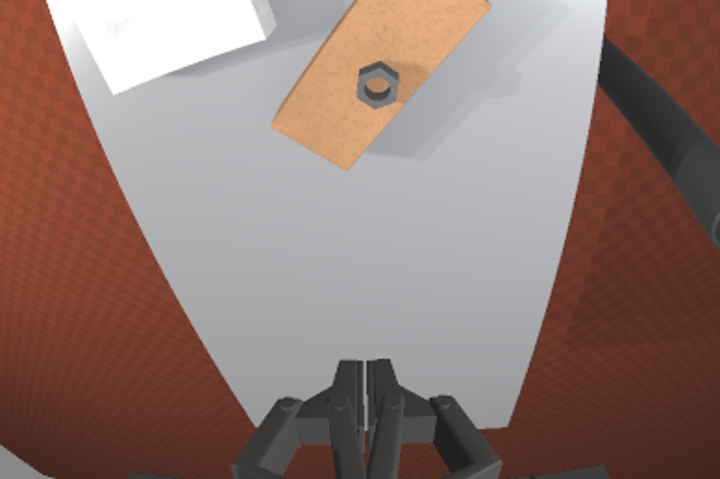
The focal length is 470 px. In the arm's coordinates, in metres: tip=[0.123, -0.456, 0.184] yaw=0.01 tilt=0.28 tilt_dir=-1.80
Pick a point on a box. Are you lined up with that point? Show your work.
Box: at (389, 34)
Spot straight below the gripper: (383, 70)
Gap right in the image ≈ 0.004 m
Gap up in the image ≈ 0.025 m
Image right, in the arm's axes = (cos(yaw), sin(yaw)) = (cos(0.01), sin(0.01)) = (1.000, 0.010)
Image up, in the arm's axes = (-sin(yaw), cos(yaw)) = (-0.010, 1.000)
Move = gap right × image right + gap up × image up = 0.004 × (1.000, 0.010) + 0.025 × (-0.010, 1.000) = (0.004, 0.025) m
New position = tip + move = (0.123, -0.456) + (0.004, 0.025) = (0.127, -0.431) m
Distance to move = √(0.004² + 0.025²) = 0.025 m
Lined up (within 0.02 m)? 0.025 ≥ 0.02, so no
